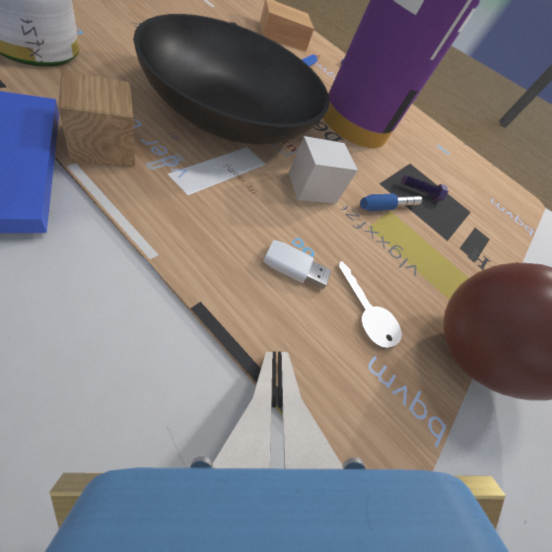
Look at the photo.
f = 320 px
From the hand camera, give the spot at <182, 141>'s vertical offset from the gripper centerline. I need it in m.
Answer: 0.101 up
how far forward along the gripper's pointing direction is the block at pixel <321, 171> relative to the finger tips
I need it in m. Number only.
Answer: 0.078
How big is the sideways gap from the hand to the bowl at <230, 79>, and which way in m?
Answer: 0.038 to the left
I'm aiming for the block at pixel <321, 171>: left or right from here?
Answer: right
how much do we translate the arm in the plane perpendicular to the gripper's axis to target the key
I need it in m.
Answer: 0.052 to the right; 0.005 up
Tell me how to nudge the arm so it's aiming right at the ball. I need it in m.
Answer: 0.097 to the right; 0.015 up
